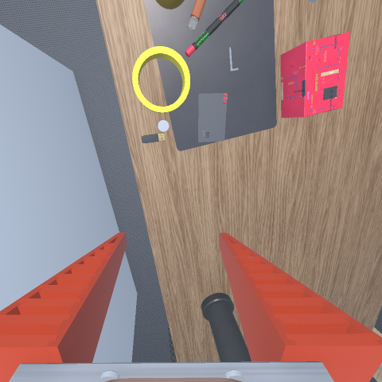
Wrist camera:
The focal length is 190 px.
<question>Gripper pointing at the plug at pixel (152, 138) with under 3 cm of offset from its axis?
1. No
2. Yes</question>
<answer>1</answer>
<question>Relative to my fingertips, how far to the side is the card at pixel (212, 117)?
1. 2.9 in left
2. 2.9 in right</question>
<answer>2</answer>
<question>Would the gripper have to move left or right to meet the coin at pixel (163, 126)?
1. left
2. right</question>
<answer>1</answer>
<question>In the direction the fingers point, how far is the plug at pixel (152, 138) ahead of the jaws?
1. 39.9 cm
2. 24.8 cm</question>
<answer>2</answer>
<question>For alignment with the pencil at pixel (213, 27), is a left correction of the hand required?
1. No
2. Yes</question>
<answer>1</answer>
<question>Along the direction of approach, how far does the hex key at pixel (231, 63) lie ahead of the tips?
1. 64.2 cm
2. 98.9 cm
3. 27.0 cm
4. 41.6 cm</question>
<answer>3</answer>
